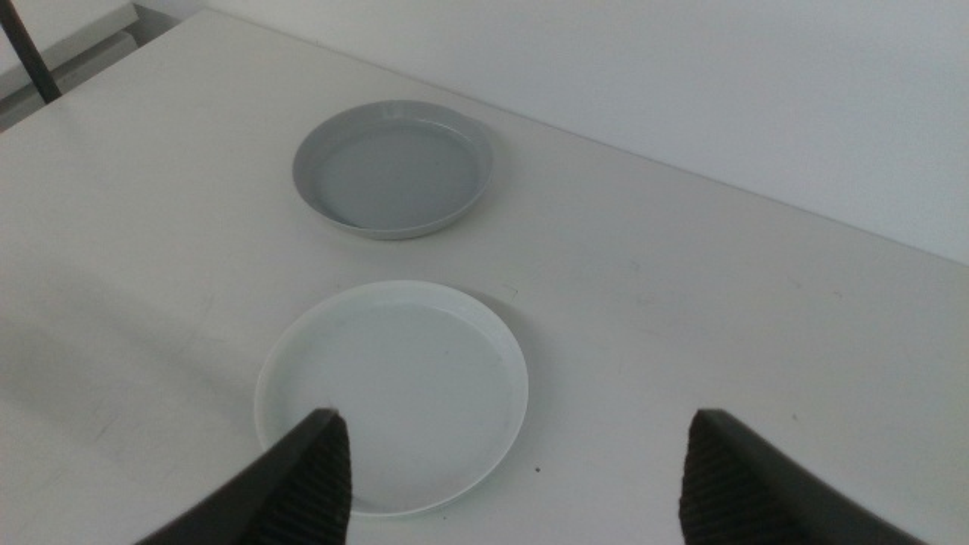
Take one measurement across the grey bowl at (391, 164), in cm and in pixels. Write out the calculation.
True size ~ 18.3 cm
Edges: (292, 169), (489, 169)
Size in pixels = 489 - 292 = 197 px
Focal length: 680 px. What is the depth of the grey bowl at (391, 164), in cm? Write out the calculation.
Depth = focal length * true size / size in pixels = 680 * 18.3 / 197 = 63.2 cm
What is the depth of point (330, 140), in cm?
67.9
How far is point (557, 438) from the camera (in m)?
0.481
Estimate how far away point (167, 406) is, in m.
0.501
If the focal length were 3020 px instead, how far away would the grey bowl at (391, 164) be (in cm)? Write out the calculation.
Depth = focal length * true size / size in pixels = 3020 * 18.3 / 197 = 280.5 cm
